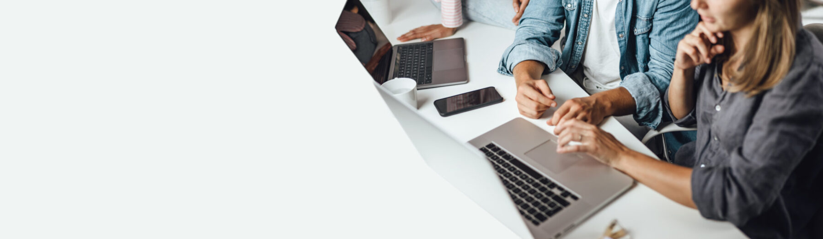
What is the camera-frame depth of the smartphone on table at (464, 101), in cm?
129.6
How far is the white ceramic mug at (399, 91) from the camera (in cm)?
126.2
